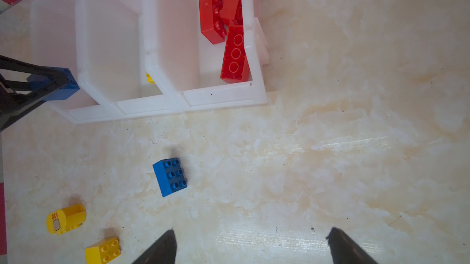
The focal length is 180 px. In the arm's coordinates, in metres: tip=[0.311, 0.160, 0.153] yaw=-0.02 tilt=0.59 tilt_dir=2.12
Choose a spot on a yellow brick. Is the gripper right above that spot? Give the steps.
Yellow brick: pixel (101, 252)
Where the gripper would land: (286, 183)
Error right in the picture ≈ -0.311 m
Error up in the picture ≈ -0.126 m
Picture right, in the arm's axes = (cos(yaw), sin(yaw)) = (cos(-0.02), sin(-0.02)) = (1.000, -0.020)
Picture up, in the arm's axes = (-sin(yaw), cos(yaw)) = (0.020, 1.000)
Move = error right · picture right + error up · picture up = -0.311 · (1.000, -0.020) + (-0.126) · (0.020, 1.000) = (-0.314, -0.120) m
Goal = tip + move = (0.311, 0.160) + (-0.314, -0.120) = (-0.003, 0.040) m
Length of the move = √((-0.314)² + (-0.120)²) = 0.336 m
Lined up (within 0.02 m)? 0.336 ≥ 0.02, so no
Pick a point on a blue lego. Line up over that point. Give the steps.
Blue lego: pixel (167, 168)
Where the gripper would land: (286, 183)
Error right in the picture ≈ -0.170 m
Error up in the picture ≈ 0.014 m
Picture right, in the arm's axes = (cos(yaw), sin(yaw)) = (cos(-0.02), sin(-0.02)) = (1.000, -0.020)
Picture up, in the arm's axes = (-sin(yaw), cos(yaw)) = (0.020, 1.000)
Move = error right · picture right + error up · picture up = -0.170 · (1.000, -0.020) + 0.014 · (0.020, 1.000) = (-0.170, 0.017) m
Goal = tip + move = (0.311, 0.160) + (-0.170, 0.017) = (0.141, 0.177) m
Length of the move = √((-0.170)² + 0.017²) = 0.171 m
Lined up to begin with (within 0.02 m)? 0.171 ≥ 0.02, so no
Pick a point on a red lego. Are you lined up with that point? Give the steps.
Red lego: pixel (235, 71)
Where the gripper would land: (286, 183)
Error right in the picture ≈ -0.064 m
Error up in the picture ≈ 0.138 m
Picture right, in the arm's axes = (cos(yaw), sin(yaw)) = (cos(-0.02), sin(-0.02)) = (1.000, -0.020)
Picture up, in the arm's axes = (-sin(yaw), cos(yaw)) = (0.020, 1.000)
Move = error right · picture right + error up · picture up = -0.064 · (1.000, -0.020) + 0.138 · (0.020, 1.000) = (-0.061, 0.139) m
Goal = tip + move = (0.311, 0.160) + (-0.061, 0.139) = (0.250, 0.299) m
Length of the move = √((-0.061)² + 0.139²) = 0.152 m
Lined up (within 0.02 m)? 0.152 ≥ 0.02, so no
